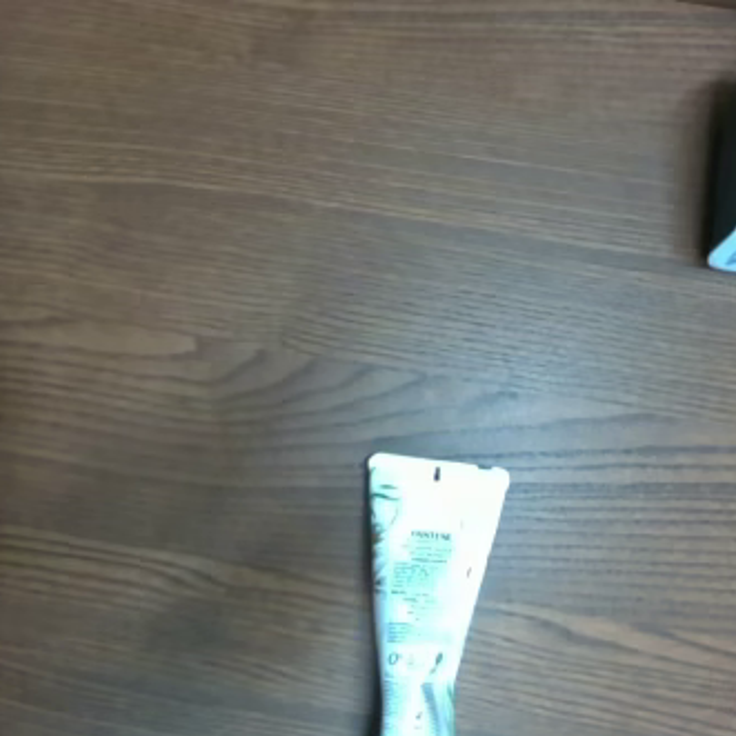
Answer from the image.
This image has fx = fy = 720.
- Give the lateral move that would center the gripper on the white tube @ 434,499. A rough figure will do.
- Right 4 centimeters
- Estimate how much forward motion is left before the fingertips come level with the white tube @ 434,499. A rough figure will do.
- 26 centimeters
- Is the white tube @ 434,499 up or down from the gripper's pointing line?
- Down
